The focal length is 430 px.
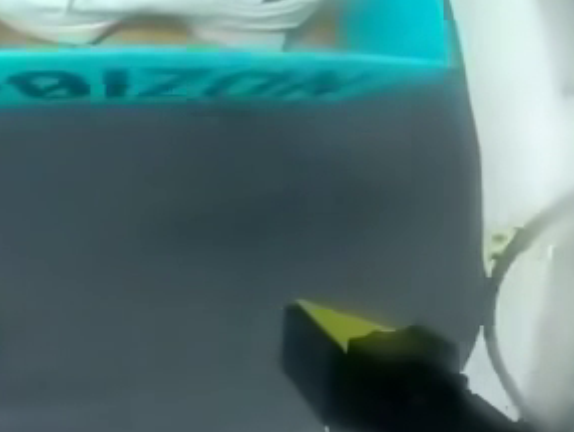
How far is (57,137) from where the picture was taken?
311 mm

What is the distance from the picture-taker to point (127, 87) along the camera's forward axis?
26.5cm

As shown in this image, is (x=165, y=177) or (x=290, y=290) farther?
(x=290, y=290)

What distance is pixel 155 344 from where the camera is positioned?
0.366 metres

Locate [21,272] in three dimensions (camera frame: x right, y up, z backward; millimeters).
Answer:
(-223, -56, -311)

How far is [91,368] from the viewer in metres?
0.345

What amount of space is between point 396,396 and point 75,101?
0.324 m

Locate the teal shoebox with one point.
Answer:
[137, 79]

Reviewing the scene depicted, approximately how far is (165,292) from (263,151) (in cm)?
15.4

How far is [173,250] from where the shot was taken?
36.2 cm

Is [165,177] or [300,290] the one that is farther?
[300,290]

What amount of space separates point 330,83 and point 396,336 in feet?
0.825

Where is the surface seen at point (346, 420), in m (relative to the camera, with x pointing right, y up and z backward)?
(0.016, -0.043, -0.084)

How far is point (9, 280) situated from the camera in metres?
0.307

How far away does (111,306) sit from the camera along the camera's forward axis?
346 mm

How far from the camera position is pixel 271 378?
16.47 inches

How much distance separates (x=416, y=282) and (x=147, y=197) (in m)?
0.316

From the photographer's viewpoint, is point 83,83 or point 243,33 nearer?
point 83,83
